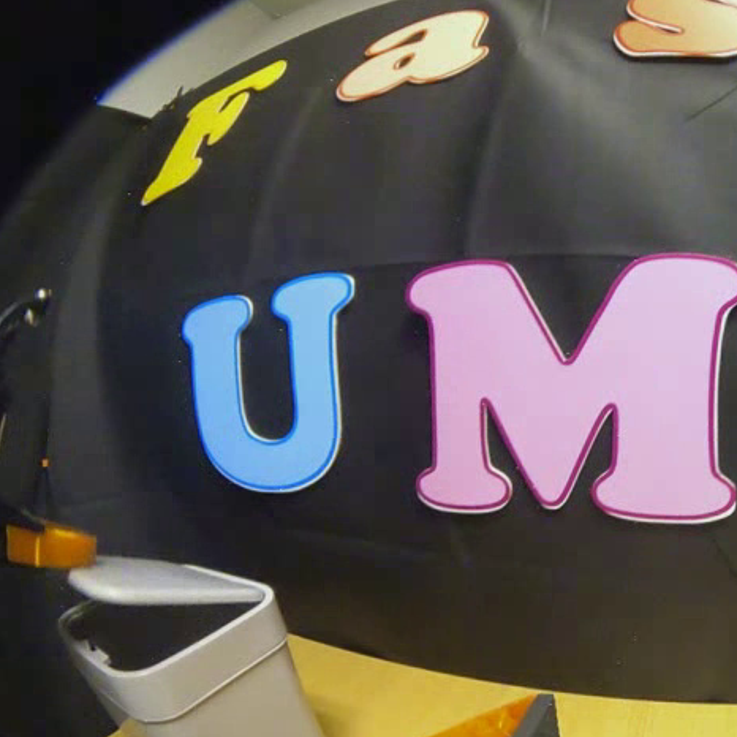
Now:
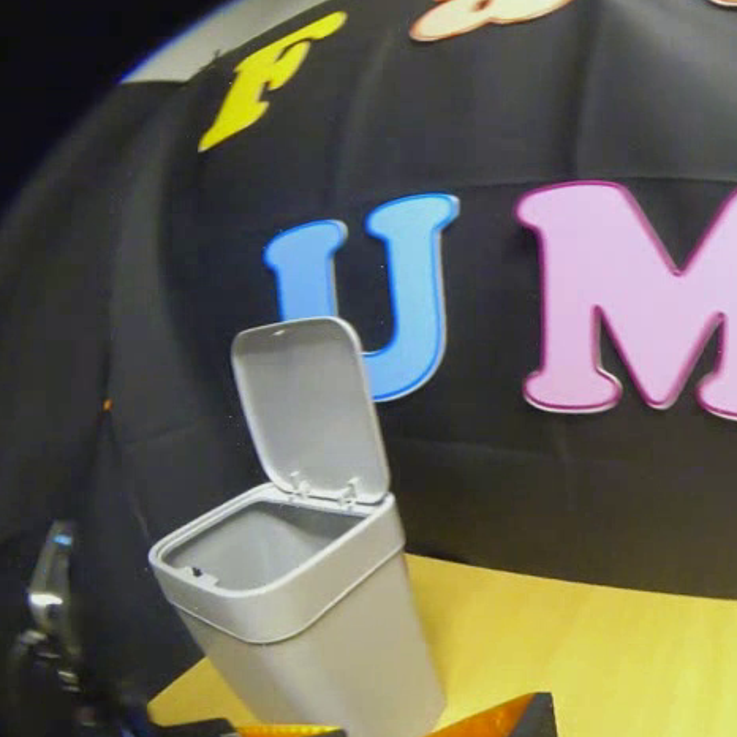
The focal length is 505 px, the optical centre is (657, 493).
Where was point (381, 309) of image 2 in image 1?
[283, 394]
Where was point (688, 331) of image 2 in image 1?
[579, 424]
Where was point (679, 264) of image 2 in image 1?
[568, 351]
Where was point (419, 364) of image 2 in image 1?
[318, 455]
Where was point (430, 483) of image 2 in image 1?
[332, 578]
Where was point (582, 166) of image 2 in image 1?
[473, 245]
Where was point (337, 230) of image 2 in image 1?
[245, 307]
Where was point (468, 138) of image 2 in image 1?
[371, 212]
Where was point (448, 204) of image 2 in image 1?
[345, 285]
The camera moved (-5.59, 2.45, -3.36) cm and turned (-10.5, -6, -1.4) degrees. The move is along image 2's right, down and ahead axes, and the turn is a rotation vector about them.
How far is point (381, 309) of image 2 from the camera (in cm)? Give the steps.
In image 1: (283, 394)
Lens distortion: too large to triangulate
Depth by eye ≈ 53.1 cm
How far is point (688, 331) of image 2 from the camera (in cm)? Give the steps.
In image 1: (579, 424)
Lens distortion: too large to triangulate
Depth by eye ≈ 49.7 cm
